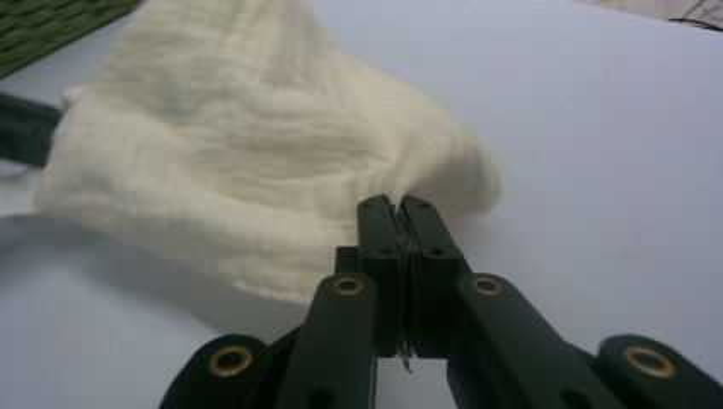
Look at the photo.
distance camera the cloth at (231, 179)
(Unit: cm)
Somewhere near 13.8cm.
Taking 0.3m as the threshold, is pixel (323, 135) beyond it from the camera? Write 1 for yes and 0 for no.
0
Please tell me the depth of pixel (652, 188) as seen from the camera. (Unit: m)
Maybe 0.203m.
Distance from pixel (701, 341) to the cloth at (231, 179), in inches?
About 8.0in, straight-line.
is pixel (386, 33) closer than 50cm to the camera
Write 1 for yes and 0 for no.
1
